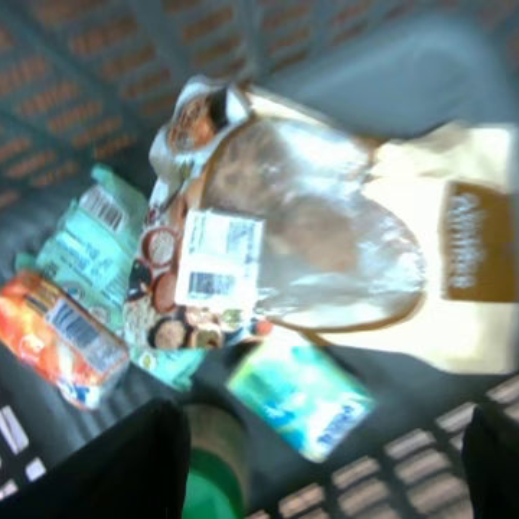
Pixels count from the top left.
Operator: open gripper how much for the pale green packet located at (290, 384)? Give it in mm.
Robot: around 54 millimeters
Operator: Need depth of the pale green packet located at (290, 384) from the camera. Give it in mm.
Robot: around 279 millimeters
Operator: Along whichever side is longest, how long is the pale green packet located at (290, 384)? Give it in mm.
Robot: around 75 millimeters
